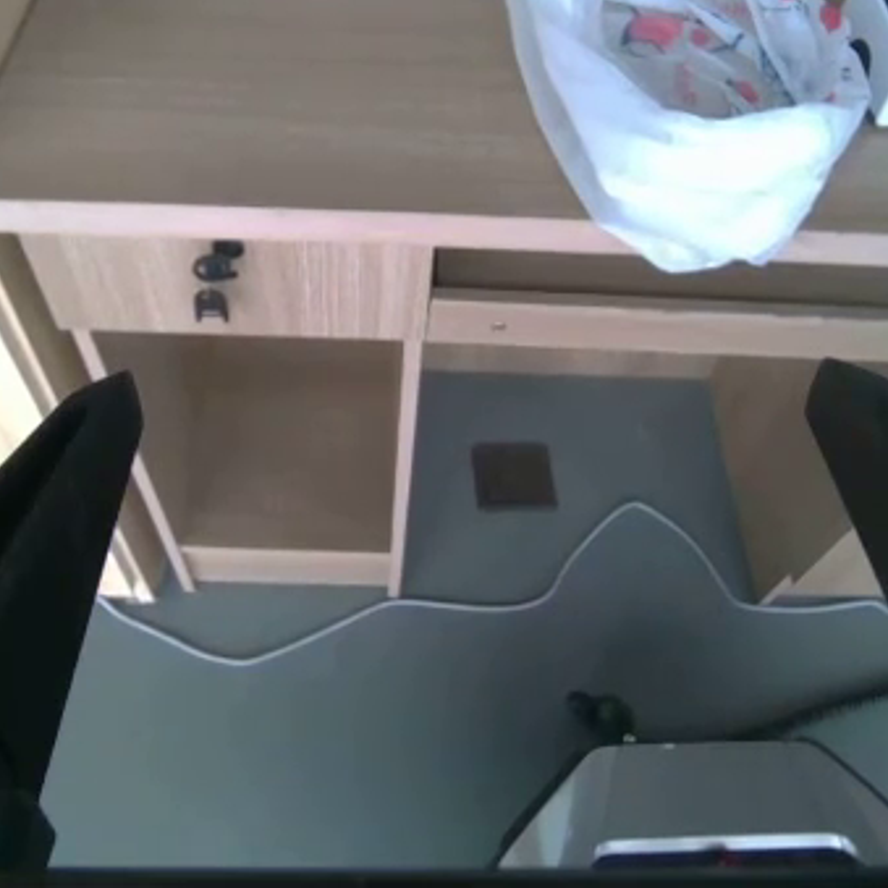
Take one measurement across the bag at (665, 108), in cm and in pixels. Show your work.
True size ≈ 20.7 cm
Edge pixels: (535, 108), (865, 108)
Size in pixels = 865 - 535 = 330 px
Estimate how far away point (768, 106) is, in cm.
65.3
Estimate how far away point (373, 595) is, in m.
1.165
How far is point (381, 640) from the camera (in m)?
1.134
